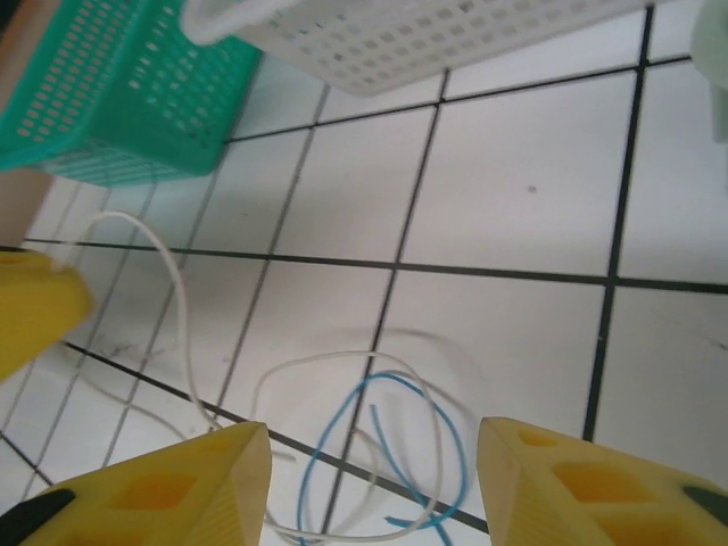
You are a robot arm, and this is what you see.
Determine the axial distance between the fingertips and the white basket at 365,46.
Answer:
About 7.5 in.
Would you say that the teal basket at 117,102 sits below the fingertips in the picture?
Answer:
No.
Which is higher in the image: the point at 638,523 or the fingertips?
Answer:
The fingertips.
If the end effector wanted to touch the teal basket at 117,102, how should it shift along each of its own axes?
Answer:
6.2 in to the left, 1.8 in up and 9.2 in forward.
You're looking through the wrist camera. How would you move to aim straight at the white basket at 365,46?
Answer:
0.1 in to the left and 3.0 in up.
